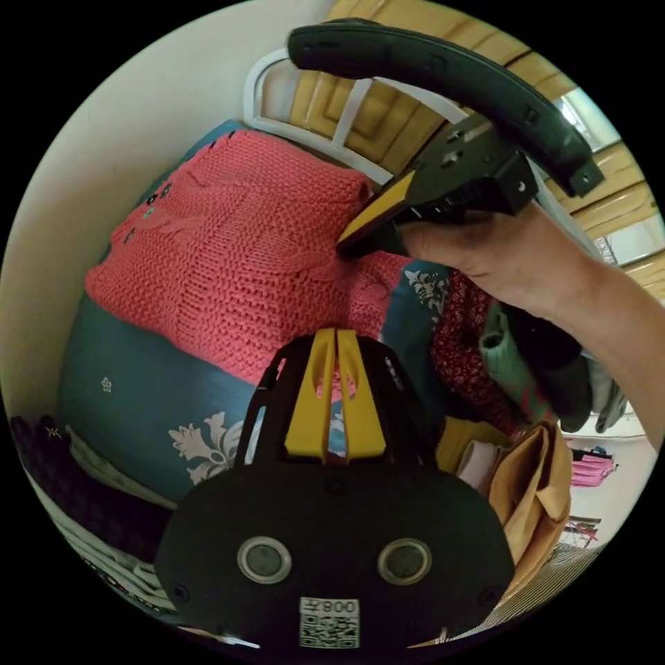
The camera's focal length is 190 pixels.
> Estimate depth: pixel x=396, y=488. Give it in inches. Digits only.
1.8
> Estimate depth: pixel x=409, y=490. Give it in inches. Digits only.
1.7
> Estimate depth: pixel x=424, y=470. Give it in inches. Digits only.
1.9
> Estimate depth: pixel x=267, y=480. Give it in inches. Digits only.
1.9
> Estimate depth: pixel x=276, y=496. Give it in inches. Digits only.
1.7
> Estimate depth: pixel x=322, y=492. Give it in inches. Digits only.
1.8
